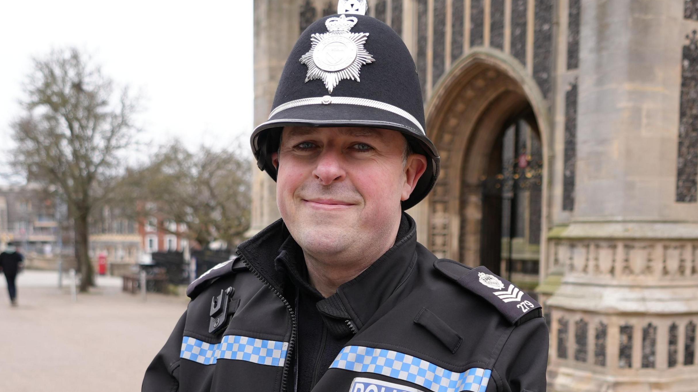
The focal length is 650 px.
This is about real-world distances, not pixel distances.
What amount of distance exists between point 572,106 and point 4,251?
46.6 ft

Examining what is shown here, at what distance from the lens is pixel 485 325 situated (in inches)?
65.7

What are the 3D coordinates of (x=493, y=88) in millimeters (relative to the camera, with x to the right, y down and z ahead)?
(2256, -1683, 10220)

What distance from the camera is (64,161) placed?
20.4m

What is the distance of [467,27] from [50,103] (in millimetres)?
14431

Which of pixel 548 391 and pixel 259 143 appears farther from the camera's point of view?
pixel 548 391

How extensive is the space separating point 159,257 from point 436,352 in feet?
73.2

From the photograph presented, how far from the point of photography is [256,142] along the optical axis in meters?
1.98

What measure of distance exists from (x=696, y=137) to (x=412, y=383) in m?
6.80

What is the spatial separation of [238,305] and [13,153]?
69.8 ft

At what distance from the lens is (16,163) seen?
20.5 meters

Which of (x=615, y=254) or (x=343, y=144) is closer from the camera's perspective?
(x=343, y=144)

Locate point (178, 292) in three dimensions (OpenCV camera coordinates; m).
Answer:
(-5.17, 2.91, 19.87)

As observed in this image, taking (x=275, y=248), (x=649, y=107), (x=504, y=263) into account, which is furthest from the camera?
(x=504, y=263)

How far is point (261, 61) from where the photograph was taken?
1248cm

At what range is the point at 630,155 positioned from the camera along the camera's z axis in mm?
6918

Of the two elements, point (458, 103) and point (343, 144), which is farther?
point (458, 103)

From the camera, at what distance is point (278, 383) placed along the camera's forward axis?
1.76 m

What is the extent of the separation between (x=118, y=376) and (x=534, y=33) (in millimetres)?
7107

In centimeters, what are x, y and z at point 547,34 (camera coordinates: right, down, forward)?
(258, -210, 849)

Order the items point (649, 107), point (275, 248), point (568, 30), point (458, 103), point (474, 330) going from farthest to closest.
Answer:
point (458, 103), point (568, 30), point (649, 107), point (275, 248), point (474, 330)

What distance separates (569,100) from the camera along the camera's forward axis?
8.10 meters

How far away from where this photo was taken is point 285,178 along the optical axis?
69.2 inches
